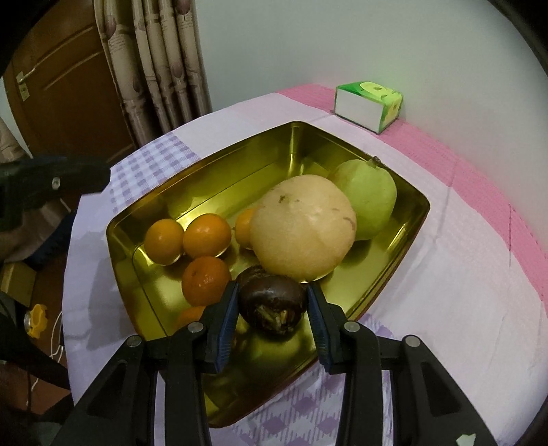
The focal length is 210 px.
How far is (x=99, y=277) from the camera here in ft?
0.535

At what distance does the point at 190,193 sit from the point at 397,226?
210mm

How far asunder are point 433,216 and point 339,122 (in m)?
0.220

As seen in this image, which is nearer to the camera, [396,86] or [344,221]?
[344,221]

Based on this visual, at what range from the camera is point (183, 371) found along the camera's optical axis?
0.162ft

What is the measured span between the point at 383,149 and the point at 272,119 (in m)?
0.186

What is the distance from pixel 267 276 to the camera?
0.106 meters

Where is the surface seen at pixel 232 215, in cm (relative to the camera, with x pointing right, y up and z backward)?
(-3.9, 1.7, -20.2)

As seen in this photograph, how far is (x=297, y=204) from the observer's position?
4.19 inches

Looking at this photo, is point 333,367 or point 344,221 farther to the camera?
point 344,221

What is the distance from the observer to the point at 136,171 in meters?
0.257

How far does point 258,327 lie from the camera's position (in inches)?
3.74

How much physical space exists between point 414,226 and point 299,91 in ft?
1.352

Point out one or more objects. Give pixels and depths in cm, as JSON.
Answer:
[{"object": "oranges", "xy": [206, 236], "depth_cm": 15.6}, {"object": "gold tray", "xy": [408, 220], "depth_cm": 17.9}, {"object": "big yellow fruit", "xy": [303, 226], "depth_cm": 10.3}, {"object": "dark brown fruit", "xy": [272, 304], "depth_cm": 9.4}]

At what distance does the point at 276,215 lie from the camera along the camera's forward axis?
109 millimetres

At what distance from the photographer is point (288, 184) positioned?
119 millimetres

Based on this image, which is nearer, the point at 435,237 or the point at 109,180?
the point at 109,180

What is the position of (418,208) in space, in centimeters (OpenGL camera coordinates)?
(13.4, 2.2, -16.0)
